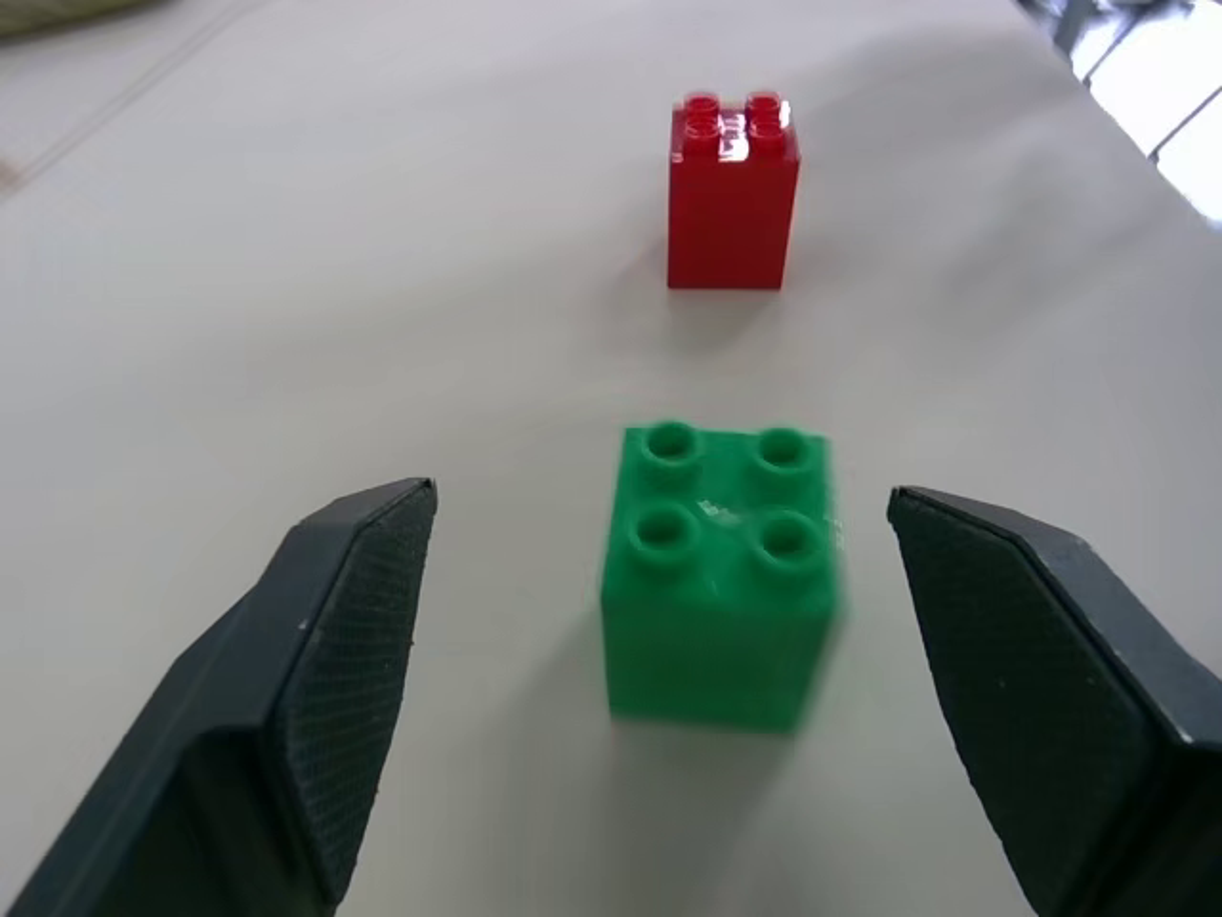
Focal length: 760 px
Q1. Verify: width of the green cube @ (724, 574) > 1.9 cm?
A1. yes

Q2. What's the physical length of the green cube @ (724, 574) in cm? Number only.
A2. 4.7

